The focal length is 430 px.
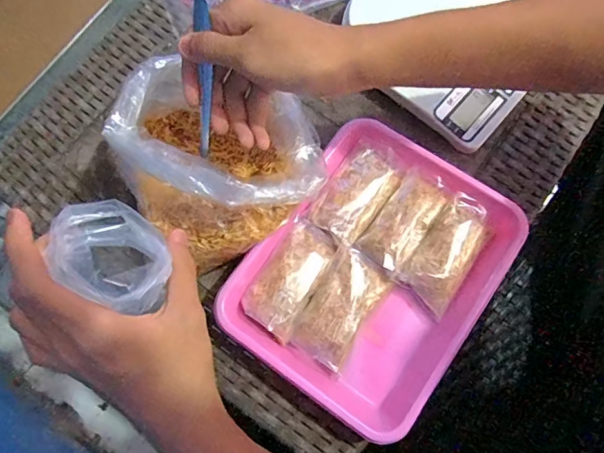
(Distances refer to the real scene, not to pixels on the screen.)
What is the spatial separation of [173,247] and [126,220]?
0.03 meters

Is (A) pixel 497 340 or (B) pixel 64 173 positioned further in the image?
(A) pixel 497 340

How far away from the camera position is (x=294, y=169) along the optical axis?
0.34m

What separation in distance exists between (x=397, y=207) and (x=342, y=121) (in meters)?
0.11

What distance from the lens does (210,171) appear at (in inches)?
11.46

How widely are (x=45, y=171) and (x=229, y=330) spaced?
0.24 m

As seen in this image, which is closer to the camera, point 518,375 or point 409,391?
point 409,391

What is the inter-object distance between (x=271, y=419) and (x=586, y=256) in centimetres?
38.2

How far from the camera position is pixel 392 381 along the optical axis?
345 mm

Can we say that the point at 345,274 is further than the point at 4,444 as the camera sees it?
No

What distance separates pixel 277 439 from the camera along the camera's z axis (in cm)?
35.1

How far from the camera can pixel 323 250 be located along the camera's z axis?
1.196ft

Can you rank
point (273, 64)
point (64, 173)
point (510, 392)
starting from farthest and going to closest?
1. point (510, 392)
2. point (64, 173)
3. point (273, 64)

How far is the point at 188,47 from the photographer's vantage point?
0.956ft

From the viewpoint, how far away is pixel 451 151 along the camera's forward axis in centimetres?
40.7

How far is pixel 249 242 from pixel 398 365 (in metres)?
0.16

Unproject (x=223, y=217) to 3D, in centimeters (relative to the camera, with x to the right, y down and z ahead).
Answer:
(-6.0, -0.7, 32.8)

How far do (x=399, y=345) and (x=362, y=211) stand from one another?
11.6cm

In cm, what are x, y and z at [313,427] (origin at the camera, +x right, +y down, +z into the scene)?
(1.0, 16.6, 34.9)

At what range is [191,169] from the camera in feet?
0.95

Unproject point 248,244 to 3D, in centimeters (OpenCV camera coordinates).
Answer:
(-4.1, 1.4, 33.3)

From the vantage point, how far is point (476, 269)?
0.36 meters

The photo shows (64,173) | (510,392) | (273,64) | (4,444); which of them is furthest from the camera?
(4,444)
